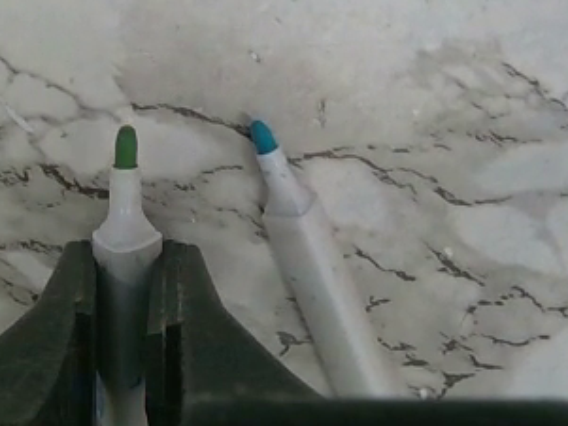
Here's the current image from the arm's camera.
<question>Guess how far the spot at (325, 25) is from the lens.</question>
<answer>151 millimeters.</answer>
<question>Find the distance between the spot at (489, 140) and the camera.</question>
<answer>167 millimeters.</answer>
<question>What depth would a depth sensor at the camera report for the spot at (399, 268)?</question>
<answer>171 millimeters.</answer>
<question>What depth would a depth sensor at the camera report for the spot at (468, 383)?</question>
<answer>184 millimeters.</answer>
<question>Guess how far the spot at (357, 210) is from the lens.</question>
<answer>164 millimeters.</answer>
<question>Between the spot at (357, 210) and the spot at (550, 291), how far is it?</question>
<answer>52 millimeters.</answer>
